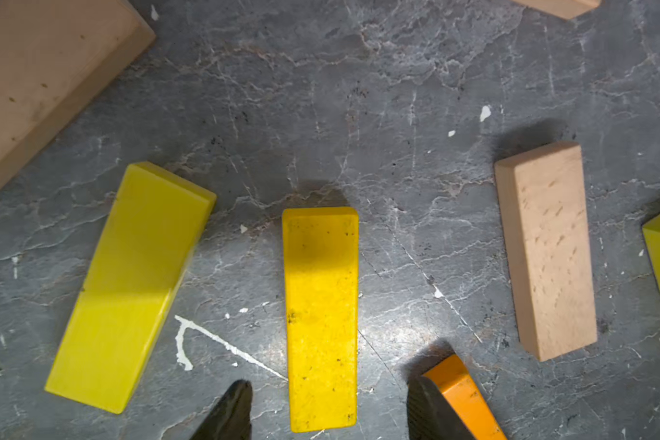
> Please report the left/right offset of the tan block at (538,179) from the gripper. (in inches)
3.3 inches to the right
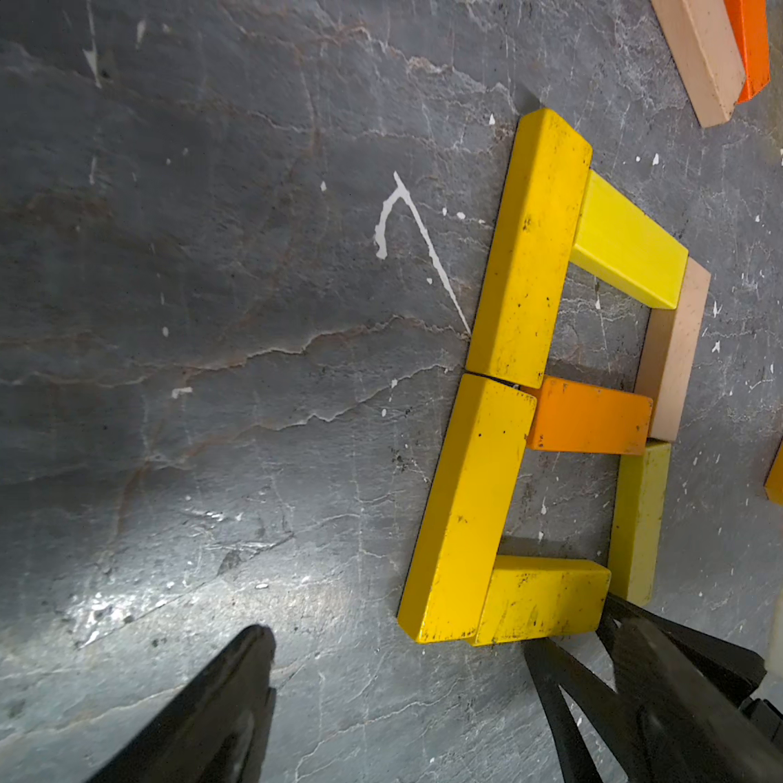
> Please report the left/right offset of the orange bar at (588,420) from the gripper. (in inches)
2.5 inches to the right
